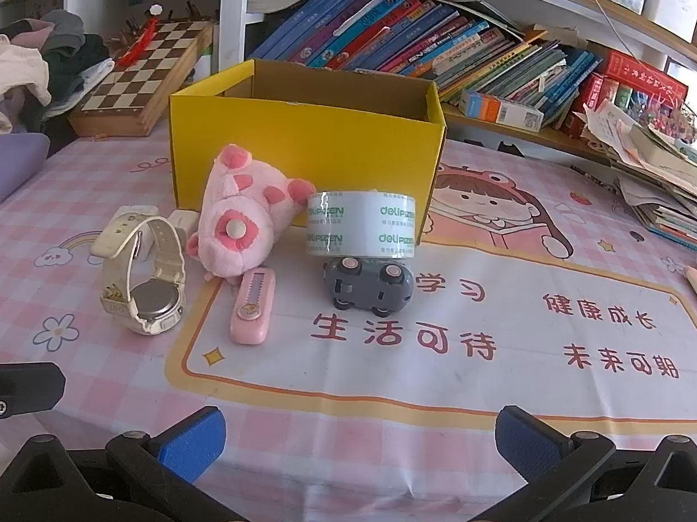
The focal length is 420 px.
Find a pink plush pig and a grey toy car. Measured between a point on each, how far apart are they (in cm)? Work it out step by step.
Pink plush pig: at (242, 222), depth ≈ 28.2 cm
Grey toy car: at (369, 282), depth ≈ 29.0 cm
Offset in the image plane ≈ 9.8 cm
Depth offset = 29.0 - 28.2 = 0.8 cm
Total distance = √(offset in the image plane² + depth offset²) = √(9.8² + 0.8²) = 9.8 cm
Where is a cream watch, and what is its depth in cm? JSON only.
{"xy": [145, 282], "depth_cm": 28.0}
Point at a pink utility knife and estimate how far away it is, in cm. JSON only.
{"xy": [253, 314], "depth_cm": 26.9}
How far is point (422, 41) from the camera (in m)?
0.624
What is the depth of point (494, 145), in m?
0.693
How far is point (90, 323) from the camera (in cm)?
26.4
